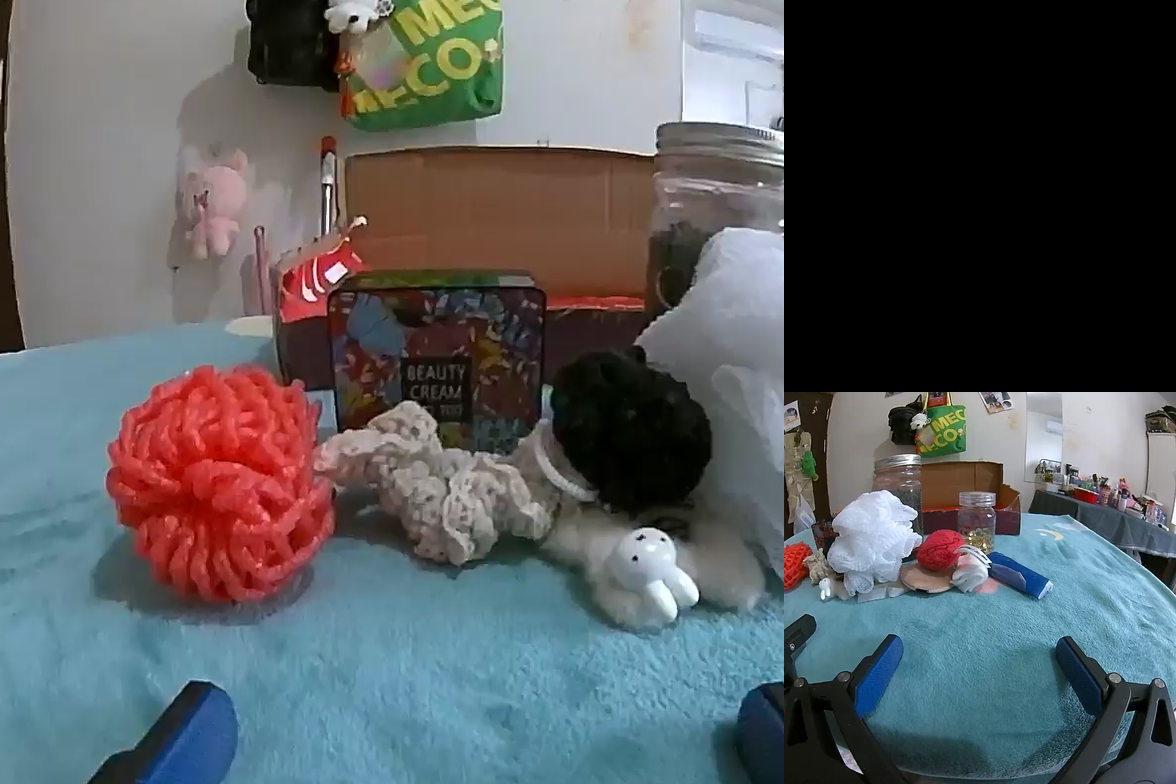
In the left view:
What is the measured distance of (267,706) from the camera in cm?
10.7

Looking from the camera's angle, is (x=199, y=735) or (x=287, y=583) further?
(x=287, y=583)

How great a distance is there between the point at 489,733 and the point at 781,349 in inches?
4.08

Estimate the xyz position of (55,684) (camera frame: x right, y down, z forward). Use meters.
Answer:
(-0.080, 0.061, 0.113)

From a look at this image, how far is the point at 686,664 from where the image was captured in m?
0.11

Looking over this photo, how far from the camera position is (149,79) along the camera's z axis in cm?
130.9

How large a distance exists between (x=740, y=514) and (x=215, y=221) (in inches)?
53.01

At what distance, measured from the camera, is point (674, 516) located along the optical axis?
14.1 centimetres

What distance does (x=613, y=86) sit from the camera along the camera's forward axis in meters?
1.23

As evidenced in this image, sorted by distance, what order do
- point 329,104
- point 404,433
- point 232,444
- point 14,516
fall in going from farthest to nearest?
point 329,104 > point 14,516 > point 404,433 > point 232,444

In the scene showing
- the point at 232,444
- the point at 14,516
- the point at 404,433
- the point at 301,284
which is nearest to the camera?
the point at 232,444

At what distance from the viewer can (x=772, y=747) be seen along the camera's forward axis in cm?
7.1

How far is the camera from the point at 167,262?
144.8cm

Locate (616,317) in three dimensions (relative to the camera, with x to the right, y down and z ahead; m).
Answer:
(0.104, -0.038, 0.271)

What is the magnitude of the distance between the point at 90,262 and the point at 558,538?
1.62 meters

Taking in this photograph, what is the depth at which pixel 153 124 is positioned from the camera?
52.91 inches

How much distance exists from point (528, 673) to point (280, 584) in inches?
2.66

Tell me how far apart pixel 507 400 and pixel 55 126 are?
1682mm

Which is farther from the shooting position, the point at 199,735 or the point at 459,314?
the point at 459,314

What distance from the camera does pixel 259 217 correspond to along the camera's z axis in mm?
1398

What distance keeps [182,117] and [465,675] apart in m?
1.53

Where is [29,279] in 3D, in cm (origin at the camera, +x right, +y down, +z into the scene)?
(-102.6, -36.5, 148.7)

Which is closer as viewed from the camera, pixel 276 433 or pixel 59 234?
pixel 276 433
